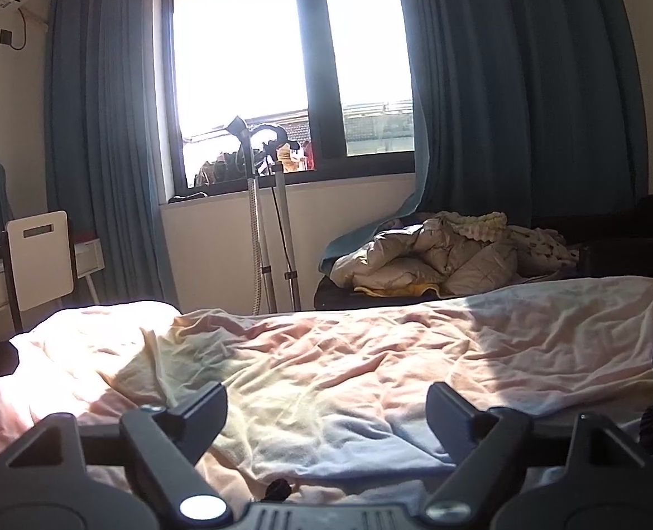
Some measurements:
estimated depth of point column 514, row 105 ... 159.0 cm
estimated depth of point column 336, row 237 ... 186.5 cm
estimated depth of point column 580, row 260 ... 112.6 cm
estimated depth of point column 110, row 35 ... 173.6 cm
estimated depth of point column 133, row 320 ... 66.4 cm
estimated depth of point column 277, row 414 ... 43.0 cm
